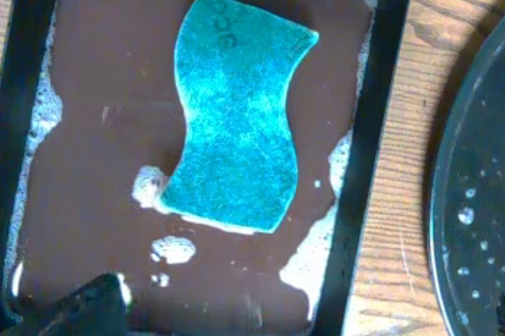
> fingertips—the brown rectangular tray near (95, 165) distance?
The brown rectangular tray is 7.9 inches away.
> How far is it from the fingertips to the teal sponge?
About 6.5 inches.
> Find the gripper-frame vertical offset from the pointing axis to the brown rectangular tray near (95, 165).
It's 2.2 inches down in the gripper's frame.
